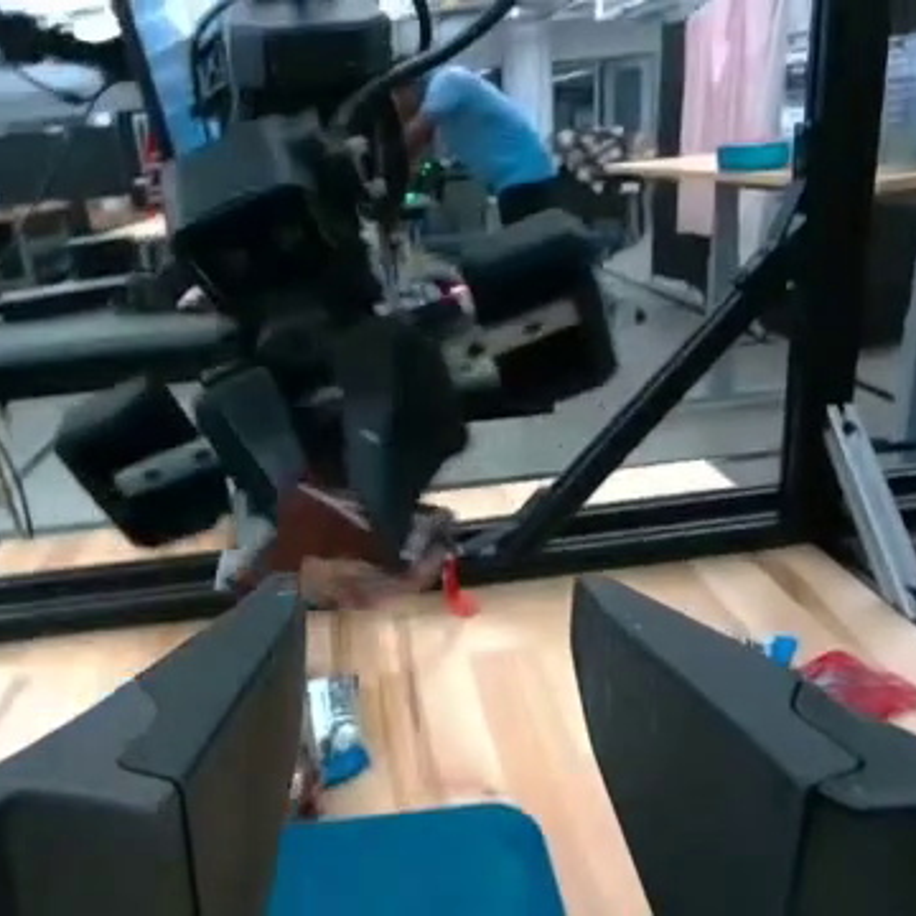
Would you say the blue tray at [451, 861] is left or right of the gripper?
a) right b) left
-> a)
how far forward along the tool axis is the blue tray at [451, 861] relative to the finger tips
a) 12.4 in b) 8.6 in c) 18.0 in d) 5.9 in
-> d)
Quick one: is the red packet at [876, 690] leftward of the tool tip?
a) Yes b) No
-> b)
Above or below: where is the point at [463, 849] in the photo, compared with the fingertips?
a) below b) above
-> a)
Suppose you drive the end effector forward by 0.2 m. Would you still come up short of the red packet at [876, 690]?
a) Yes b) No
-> a)
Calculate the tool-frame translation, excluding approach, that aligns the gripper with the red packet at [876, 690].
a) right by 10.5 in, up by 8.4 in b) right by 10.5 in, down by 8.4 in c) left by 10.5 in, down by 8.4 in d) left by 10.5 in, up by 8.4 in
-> b)
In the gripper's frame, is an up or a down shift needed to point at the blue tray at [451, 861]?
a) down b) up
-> a)
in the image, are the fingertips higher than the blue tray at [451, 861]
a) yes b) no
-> a)
